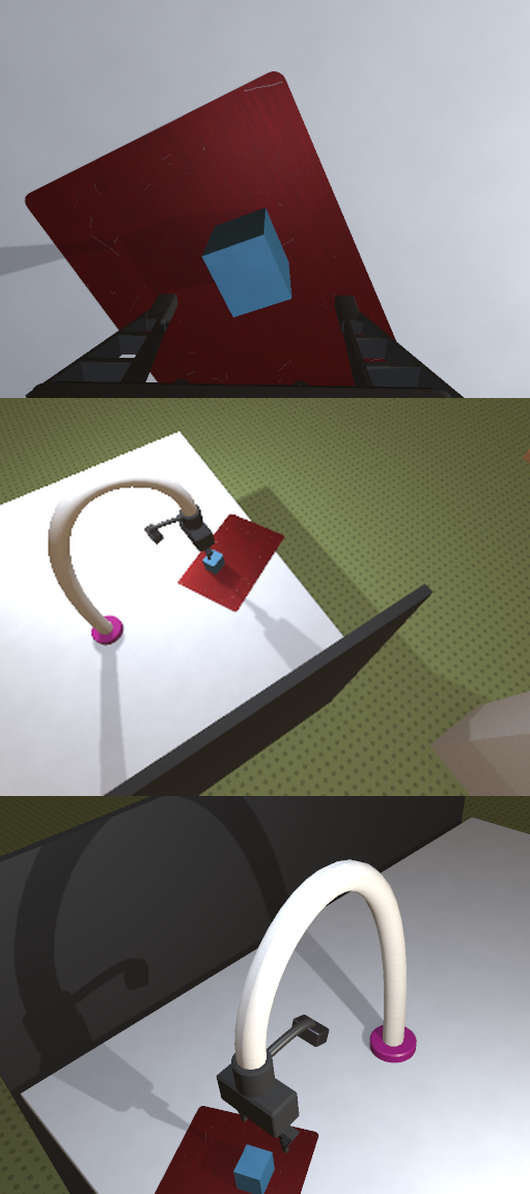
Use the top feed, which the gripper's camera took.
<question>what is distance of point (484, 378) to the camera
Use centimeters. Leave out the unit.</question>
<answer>31.0</answer>
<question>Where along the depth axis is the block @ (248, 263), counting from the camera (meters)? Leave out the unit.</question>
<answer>0.218</answer>
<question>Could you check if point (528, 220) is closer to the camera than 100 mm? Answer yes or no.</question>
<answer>no</answer>
